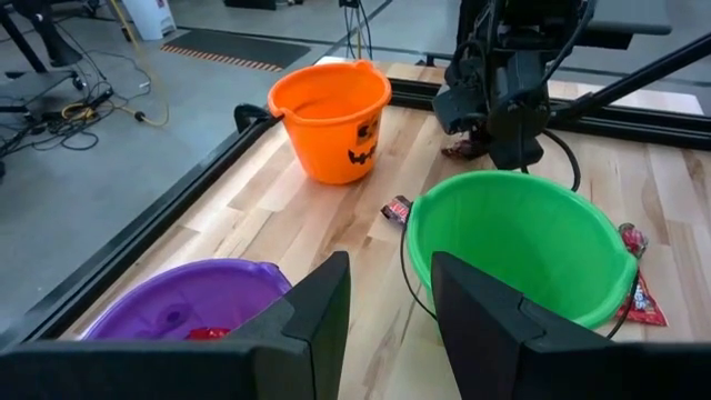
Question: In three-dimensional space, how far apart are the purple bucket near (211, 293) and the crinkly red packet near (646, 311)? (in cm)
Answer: 42.6 cm

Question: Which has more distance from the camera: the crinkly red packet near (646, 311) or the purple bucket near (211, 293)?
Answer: the crinkly red packet

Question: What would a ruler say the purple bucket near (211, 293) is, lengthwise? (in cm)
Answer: 14.1 cm

